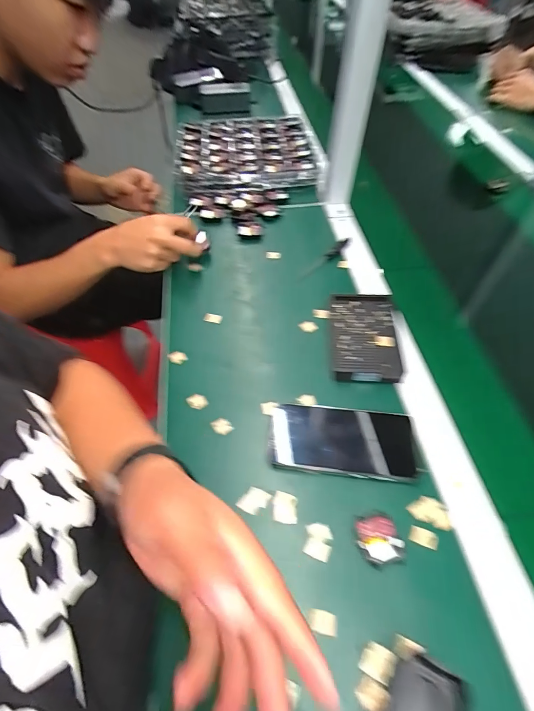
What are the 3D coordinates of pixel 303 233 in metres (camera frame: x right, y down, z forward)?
(0.066, -0.221, 0.646)

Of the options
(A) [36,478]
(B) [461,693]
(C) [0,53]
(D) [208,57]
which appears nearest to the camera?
(A) [36,478]

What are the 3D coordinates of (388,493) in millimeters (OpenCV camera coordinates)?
(129, 146, 376)

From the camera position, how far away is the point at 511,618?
1.067 ft

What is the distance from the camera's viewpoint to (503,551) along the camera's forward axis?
0.361 metres

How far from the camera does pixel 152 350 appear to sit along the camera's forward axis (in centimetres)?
136.7

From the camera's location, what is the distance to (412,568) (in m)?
0.335

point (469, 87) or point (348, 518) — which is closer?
point (348, 518)

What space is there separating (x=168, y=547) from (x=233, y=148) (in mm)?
801

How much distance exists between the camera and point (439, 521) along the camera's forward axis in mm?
360

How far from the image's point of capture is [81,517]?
247mm

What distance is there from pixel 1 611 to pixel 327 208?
707 millimetres

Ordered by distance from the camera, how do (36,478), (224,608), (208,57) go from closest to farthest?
1. (224,608)
2. (36,478)
3. (208,57)

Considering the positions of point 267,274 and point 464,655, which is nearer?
point 464,655

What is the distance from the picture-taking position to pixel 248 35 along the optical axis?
3.576 ft

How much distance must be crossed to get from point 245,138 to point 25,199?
0.451m

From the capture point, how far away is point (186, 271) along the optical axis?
0.591m

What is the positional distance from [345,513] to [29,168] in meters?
0.753

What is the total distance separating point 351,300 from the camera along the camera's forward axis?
0.520 m

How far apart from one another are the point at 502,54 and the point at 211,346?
1322mm

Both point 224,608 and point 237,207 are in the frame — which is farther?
point 237,207

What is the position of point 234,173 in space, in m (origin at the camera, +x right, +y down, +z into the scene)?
(-0.064, -0.355, 0.700)

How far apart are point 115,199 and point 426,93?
3.696 ft
